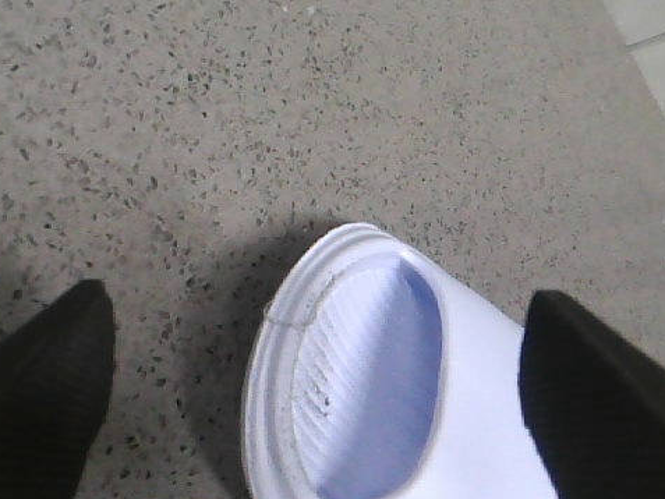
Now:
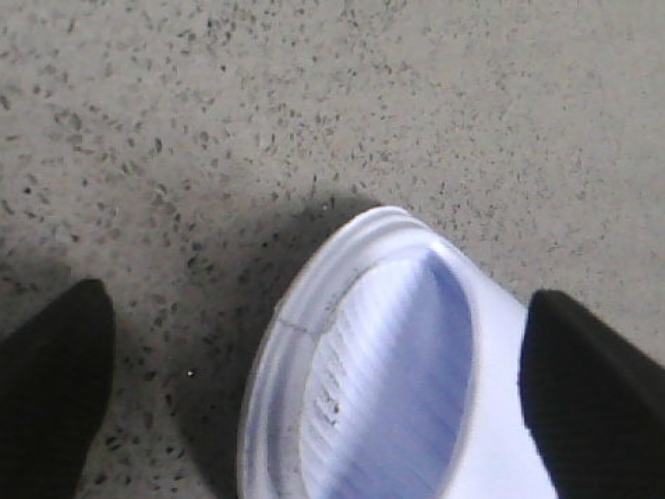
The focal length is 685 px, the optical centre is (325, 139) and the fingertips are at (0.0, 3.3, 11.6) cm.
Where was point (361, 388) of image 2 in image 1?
[349, 385]
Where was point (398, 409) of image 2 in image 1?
[383, 403]
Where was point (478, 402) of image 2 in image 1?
[450, 386]
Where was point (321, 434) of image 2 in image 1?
[314, 422]
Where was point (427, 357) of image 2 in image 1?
[406, 356]
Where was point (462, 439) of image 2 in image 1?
[436, 421]
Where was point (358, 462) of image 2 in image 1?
[351, 450]
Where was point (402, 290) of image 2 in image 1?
[378, 295]
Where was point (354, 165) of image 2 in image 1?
[329, 191]
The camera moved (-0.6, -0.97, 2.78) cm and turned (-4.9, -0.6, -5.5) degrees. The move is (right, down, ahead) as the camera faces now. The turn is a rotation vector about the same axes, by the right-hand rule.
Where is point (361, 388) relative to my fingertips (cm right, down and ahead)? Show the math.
Match in image 1: (349, 385)
Lens distortion: small
Corrected for the turn = (349, 385) rotated by (4.9, 0.6, 5.5) degrees = (335, 322)
Disparity in y = 322 - 388 = -66 px
Pixels from centre = 322 - 139 = 183 px
Depth = (focal length * move down - pixels from centre * move ahead) / disparity = (685 * (-0.97) - 183 * 2.78) / (-66) = (-664.45 - 508.74) / (-66) = -1173.19 / (-66) = 17.8 cm
Right of the camera = (x - centre x) * depth / focal length = (361 - 325) * 17.8 / 685 = 0.9 cm
Down from the camera = (y - centre y) * depth / focal length = (388 - 139) * 17.8 / 685 = 6.5 cm
From the fingertips = (right, down, depth) - fingertips = (0.9, 6.5, 17.8) - (0.0, 3.3, 11.6) = (0.9, 3.2, 6.2) cm
Would closing now pinch that exact spot? no
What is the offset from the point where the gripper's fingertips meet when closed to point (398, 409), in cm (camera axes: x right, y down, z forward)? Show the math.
Match in image 1: (383, 403)
Lens distortion: small
Corrected for the turn = (383, 403) rotated by (4.9, 0.6, 5.5) degrees = (366, 342)
Disparity in y = 342 - 409 = -67 px
Pixels from centre = 342 - 139 = 203 px
Depth = (focal length * move down - pixels from centre * move ahead) / disparity = (685 * (-0.97) - 203 * 2.78) / (-67) = (-664.45 - 564.34) / (-67) = -1228.79 / (-67) = 18.3 cm
Right of the camera = (x - centre x) * depth / focal length = (398 - 325) * 18.3 / 685 = 2.0 cm
Down from the camera = (y - centre y) * depth / focal length = (409 - 139) * 18.3 / 685 = 7.2 cm
From the fingertips = (right, down, depth) - fingertips = (2.0, 7.2, 18.3) - (0.0, 3.3, 11.6) = (2.0, 3.9, 6.7) cm
Would closing now pinch that exact spot? no
